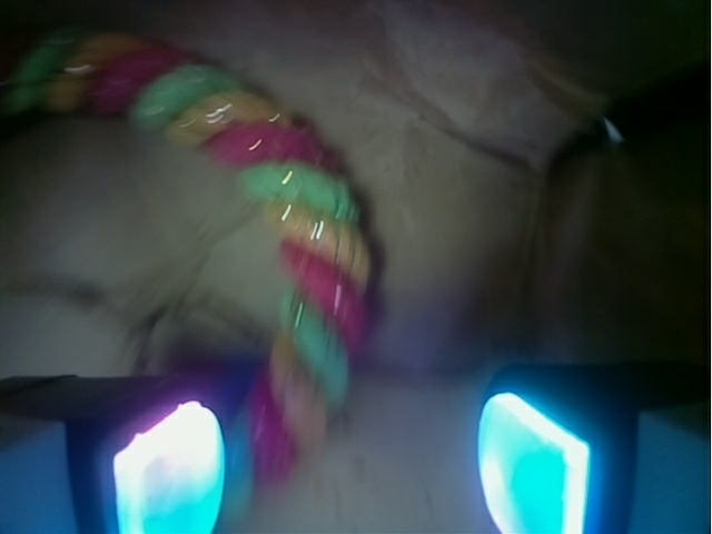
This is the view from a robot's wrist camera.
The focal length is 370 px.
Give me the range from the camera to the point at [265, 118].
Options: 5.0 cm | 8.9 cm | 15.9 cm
8.9 cm
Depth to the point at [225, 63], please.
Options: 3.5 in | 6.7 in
3.5 in
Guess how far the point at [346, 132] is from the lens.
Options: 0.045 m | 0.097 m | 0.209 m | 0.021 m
0.097 m
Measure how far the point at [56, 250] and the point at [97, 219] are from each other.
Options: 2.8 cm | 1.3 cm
1.3 cm
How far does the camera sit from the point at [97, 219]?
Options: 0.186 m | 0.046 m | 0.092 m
0.092 m
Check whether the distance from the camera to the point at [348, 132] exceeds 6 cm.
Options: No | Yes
Yes
